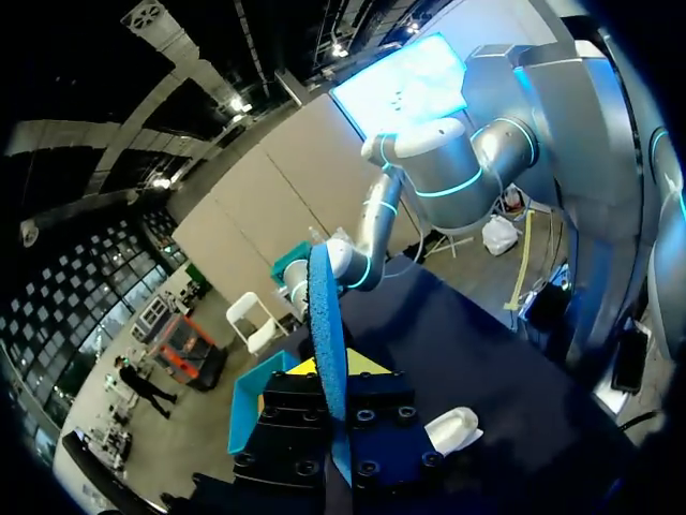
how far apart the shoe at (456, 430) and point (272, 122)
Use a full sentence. The distance from the shoe at (456, 430) to point (272, 122) is 7.22 m.
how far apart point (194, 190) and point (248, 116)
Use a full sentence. The distance from point (194, 190) to point (248, 116) is 2.84 m.
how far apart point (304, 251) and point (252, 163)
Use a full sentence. The distance from point (304, 251) to point (252, 163) is 1.04 m.
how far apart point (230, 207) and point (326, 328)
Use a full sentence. The distance from point (230, 207) to point (326, 328) is 2.43 m.
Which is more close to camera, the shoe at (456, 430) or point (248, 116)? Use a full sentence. Of the shoe at (456, 430) and point (248, 116), nearest the camera position is the shoe at (456, 430).
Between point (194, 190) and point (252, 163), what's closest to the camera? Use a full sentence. Between point (194, 190) and point (252, 163), the one closer to the camera is point (252, 163).
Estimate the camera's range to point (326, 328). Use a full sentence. The camera sees point (326, 328) at a depth of 0.07 m.
